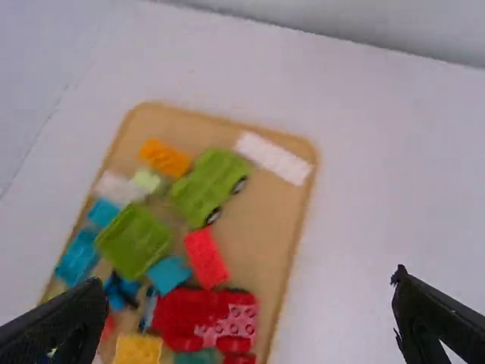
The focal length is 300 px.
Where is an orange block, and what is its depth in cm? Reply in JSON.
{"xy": [164, 158], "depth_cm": 36.4}
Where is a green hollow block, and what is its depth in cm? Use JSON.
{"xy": [135, 241], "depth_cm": 32.7}
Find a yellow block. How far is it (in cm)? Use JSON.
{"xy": [138, 350], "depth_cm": 30.1}
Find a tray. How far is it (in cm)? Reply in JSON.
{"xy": [265, 221], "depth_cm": 35.3}
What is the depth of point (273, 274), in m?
0.33
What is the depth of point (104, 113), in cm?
42.2
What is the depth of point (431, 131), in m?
0.37
